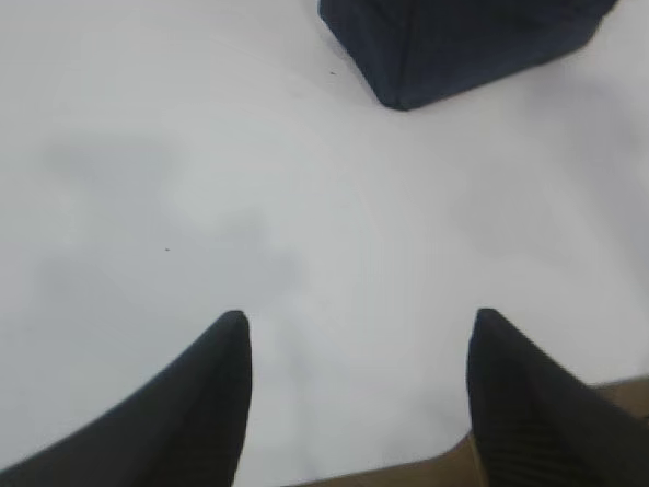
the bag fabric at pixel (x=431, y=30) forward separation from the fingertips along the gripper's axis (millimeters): 278
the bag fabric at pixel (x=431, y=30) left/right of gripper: right
